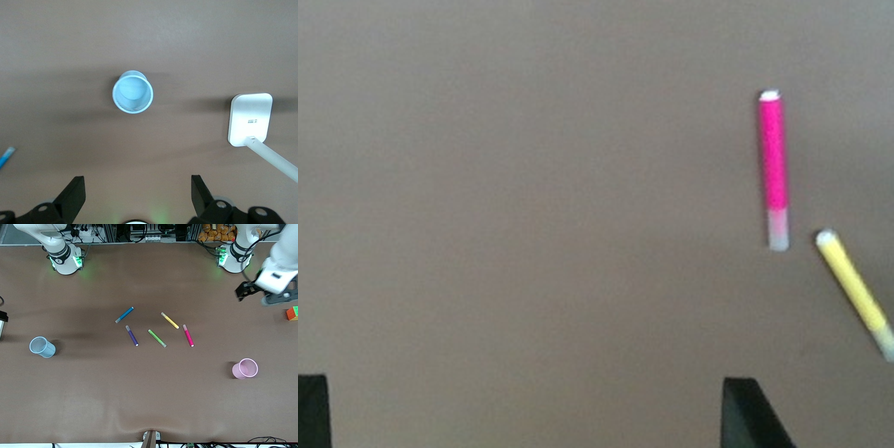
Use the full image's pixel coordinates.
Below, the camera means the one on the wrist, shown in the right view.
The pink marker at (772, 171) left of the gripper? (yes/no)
no
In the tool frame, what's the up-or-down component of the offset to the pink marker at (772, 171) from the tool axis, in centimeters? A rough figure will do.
up by 2 cm
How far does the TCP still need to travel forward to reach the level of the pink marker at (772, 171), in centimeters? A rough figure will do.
38 cm
